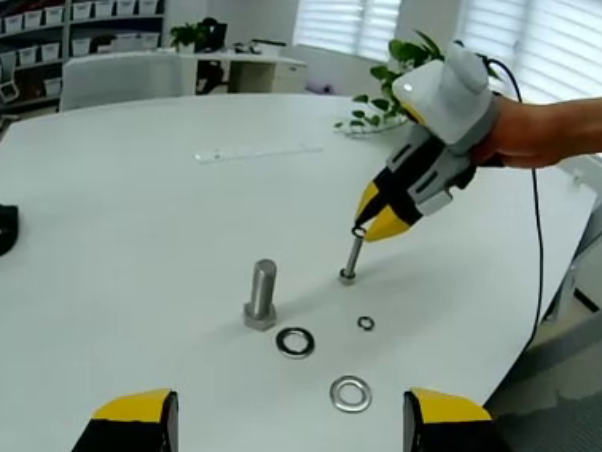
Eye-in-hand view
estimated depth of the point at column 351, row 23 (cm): 309
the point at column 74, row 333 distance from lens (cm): 25
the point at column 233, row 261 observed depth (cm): 38
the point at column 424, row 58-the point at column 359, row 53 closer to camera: point at column 424, row 58
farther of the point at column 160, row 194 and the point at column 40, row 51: point at column 40, row 51
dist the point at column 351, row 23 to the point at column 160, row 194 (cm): 345
